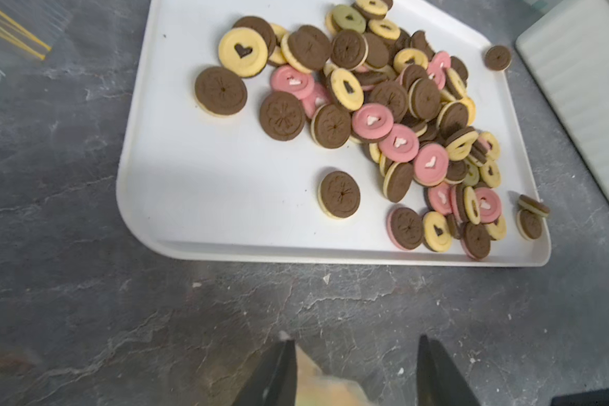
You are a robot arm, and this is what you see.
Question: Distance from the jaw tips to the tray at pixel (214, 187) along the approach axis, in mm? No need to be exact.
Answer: Around 110 mm to go.

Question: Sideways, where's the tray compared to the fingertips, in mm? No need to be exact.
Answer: About 79 mm left, I think.

